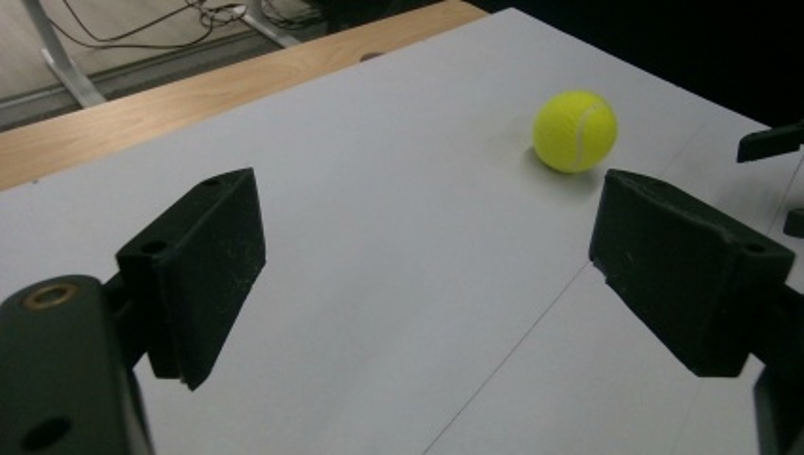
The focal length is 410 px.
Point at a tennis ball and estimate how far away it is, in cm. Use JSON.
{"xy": [577, 120], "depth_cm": 31.6}
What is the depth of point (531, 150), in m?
0.38
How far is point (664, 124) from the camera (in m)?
0.44
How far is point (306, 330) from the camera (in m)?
0.23
